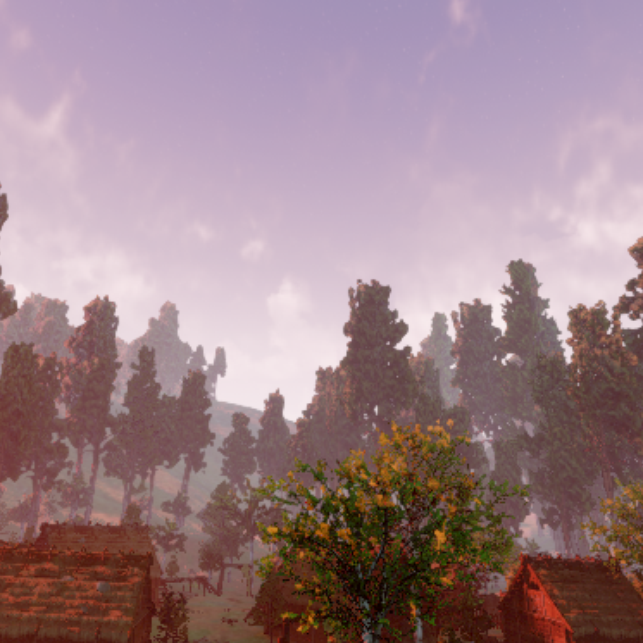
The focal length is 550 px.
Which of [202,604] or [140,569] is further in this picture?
[202,604]

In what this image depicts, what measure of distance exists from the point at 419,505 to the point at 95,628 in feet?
80.3

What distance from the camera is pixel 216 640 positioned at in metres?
49.8

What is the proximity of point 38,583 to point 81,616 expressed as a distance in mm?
4460

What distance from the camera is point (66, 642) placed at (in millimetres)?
35460

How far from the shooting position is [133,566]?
40.3 metres

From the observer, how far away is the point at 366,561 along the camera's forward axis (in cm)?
1883

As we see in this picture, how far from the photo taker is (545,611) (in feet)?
158

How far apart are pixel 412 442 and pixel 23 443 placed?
192ft

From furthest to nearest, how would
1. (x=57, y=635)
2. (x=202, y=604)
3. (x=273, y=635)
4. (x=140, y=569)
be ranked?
1. (x=202, y=604)
2. (x=273, y=635)
3. (x=140, y=569)
4. (x=57, y=635)

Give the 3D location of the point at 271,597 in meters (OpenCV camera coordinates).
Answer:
(-4.93, 24.06, 49.14)

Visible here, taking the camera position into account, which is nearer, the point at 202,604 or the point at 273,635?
the point at 273,635

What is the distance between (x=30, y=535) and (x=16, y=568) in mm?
31345

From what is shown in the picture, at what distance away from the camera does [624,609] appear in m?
48.2

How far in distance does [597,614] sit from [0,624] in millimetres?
43610

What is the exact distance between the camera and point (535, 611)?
52.9 metres

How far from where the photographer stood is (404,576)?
18819mm

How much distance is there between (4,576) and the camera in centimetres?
3779

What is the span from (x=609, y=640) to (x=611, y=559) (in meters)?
6.04

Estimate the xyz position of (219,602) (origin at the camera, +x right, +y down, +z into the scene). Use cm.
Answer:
(-1250, 3261, 6446)

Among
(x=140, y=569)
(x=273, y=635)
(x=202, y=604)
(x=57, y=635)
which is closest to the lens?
(x=57, y=635)

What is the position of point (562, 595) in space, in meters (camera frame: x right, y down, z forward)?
(18.16, 21.39, 47.49)
